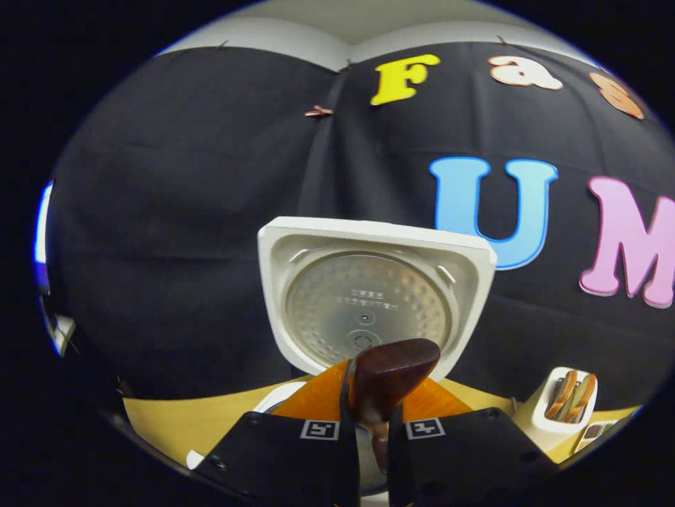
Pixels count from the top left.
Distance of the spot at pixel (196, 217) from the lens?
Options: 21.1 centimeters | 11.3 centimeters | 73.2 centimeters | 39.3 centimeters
73.2 centimeters
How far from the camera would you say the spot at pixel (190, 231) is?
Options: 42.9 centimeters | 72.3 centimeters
72.3 centimeters
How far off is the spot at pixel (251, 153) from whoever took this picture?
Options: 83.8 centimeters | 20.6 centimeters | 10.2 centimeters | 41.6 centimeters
83.8 centimeters
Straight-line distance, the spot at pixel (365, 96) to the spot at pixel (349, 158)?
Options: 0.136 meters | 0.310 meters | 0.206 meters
0.310 meters
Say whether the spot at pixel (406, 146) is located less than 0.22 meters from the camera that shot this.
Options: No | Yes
No
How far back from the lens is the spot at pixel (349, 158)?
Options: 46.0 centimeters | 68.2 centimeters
68.2 centimeters
